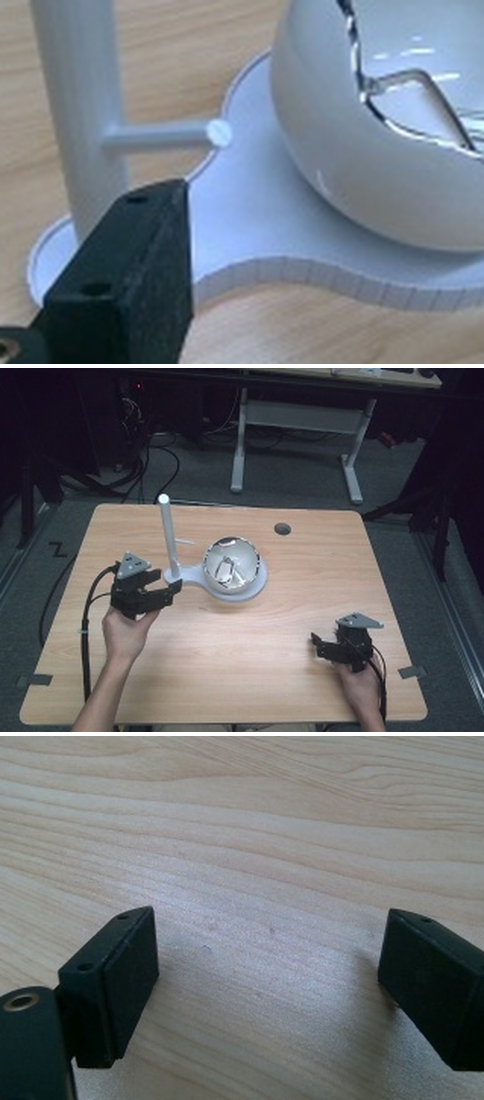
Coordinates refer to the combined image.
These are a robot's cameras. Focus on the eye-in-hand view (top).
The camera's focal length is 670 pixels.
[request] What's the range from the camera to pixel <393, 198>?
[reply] roughly 0.215 m
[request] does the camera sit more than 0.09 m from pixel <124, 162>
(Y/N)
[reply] Y
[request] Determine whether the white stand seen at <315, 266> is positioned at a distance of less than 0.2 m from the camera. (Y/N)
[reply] N
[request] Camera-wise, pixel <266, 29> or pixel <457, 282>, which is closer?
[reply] pixel <457, 282>
